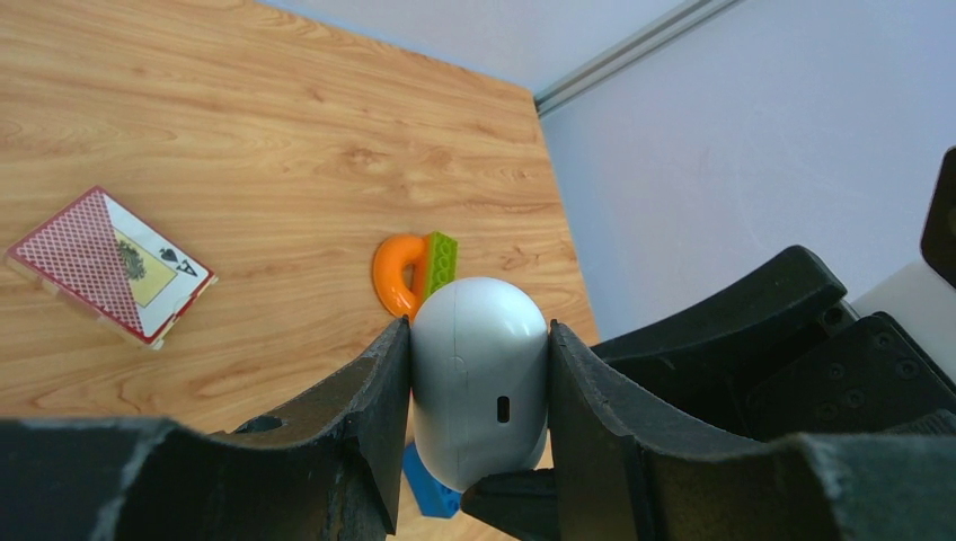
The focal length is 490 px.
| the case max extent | 5 centimetres |
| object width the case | 4 centimetres |
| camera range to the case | 13 centimetres |
